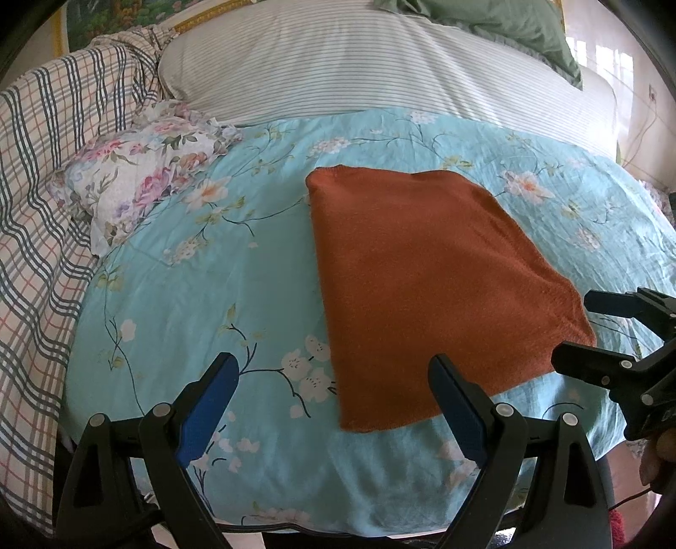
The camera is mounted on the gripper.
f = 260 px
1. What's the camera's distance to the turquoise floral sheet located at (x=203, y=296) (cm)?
26.2 cm
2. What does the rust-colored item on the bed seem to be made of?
Soft, fuzzy fabric
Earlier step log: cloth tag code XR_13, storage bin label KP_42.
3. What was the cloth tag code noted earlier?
The cloth tag code was XR_13.
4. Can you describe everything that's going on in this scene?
A rust-colored cloth lies spread out on a bed covered with a light blue floral sheet. Pillows and a long striped bolster surround it, with a plaid fabric draped along the left side. Black gripper fingers reach in from the bottom and right edges, and part of a hand is visible at the right.
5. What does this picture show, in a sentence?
It shows a rust-colored cloth laid out on a bed with a blue floral sheet, with black robotic grippers in the foreground.
